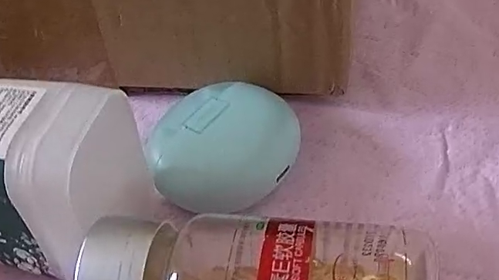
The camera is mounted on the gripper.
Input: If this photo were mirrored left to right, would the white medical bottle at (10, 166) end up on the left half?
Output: no
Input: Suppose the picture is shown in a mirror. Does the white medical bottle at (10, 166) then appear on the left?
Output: no
